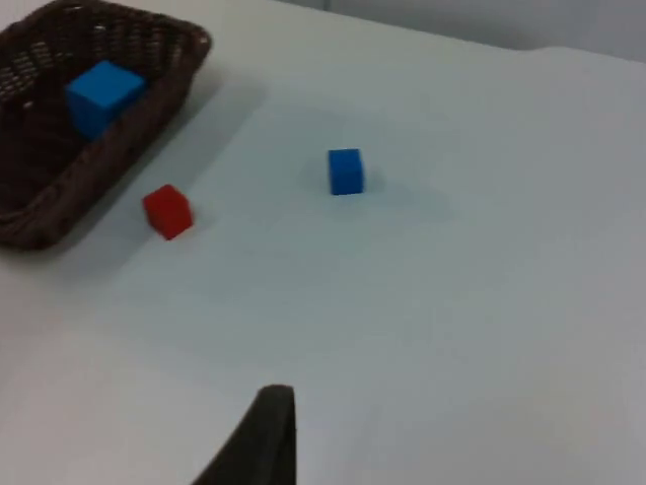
<question>How far back from the lens is the spot at pixel (x=430, y=458) in millimeters?</question>
<answer>391</answer>
<question>How far back from the lens is the basket at (x=190, y=48) in millimeters?</question>
<answer>611</answer>
<question>How far back from the lens is the small blue block at (x=345, y=171) in millimeters?</question>
<answer>535</answer>
<question>How far back from the lens is the spot at pixel (x=102, y=355) in millimeters?</question>
<answer>444</answer>
<question>How far back from the lens is the spot at pixel (x=436, y=302) in millimeters?</question>
<answer>472</answer>
<question>How far back from the lens is the red block at (x=166, y=212) in millimeters?</question>
<answer>501</answer>
<question>How do the spot at pixel (x=569, y=324) and the spot at pixel (x=310, y=140) compare, which is closer to the camera?</question>
<answer>spot at pixel (x=569, y=324)</answer>
